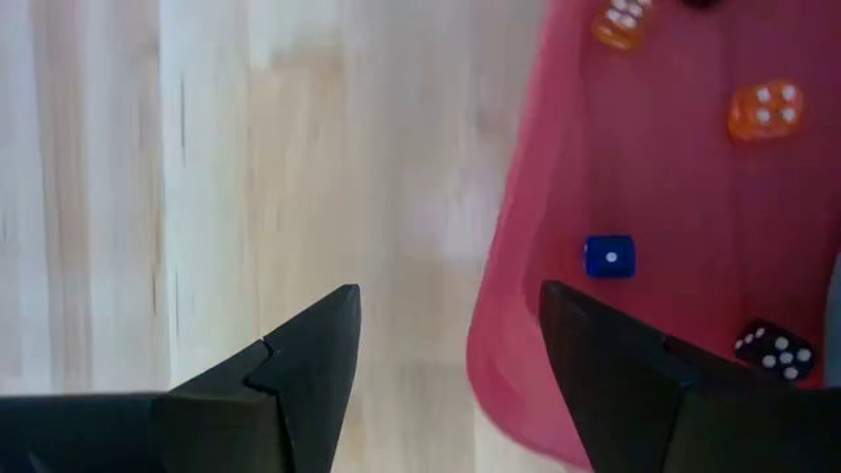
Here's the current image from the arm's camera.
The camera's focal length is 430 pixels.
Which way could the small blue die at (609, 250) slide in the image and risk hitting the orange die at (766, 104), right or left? right
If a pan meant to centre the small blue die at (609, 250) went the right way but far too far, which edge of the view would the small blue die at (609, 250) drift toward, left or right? left
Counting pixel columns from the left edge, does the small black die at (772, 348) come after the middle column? yes
